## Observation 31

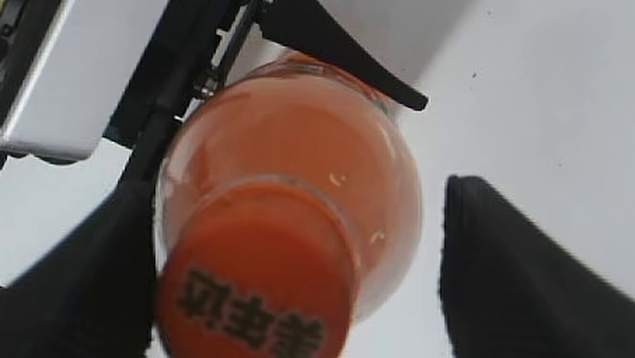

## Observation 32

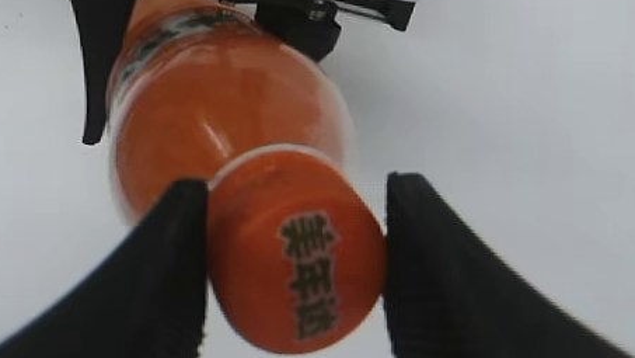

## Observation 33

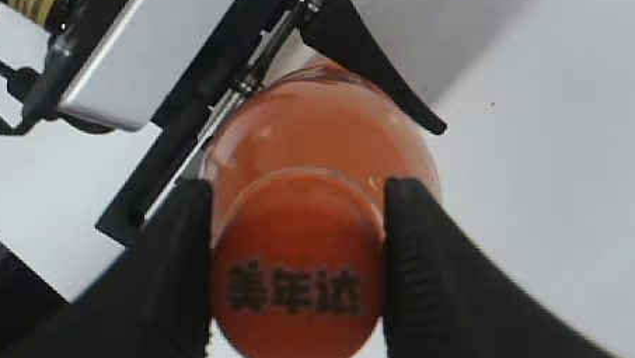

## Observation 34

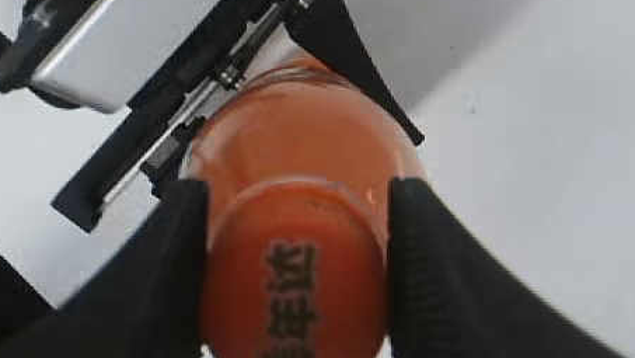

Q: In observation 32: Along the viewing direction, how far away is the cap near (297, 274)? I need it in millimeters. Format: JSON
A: {"value_mm": 112}
